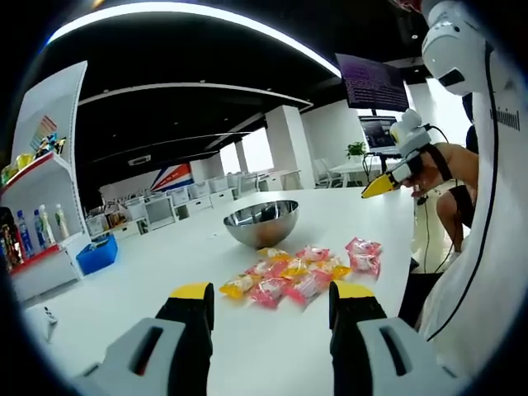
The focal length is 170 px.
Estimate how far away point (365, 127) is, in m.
0.88
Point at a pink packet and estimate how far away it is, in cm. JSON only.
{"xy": [266, 293], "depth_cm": 23.4}
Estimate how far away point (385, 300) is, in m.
0.17
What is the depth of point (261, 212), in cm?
50.9
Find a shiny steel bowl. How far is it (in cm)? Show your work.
Pixel: (259, 226)
Edges: (230, 233), (297, 218)
Size in pixels = √((297 - 230)² + (233 - 218)²) = 69 px
Real size ≈ 15.8 cm
Distance = focal length · real size / size in pixels = 170 · 15.8 / 69 = 38.9 cm
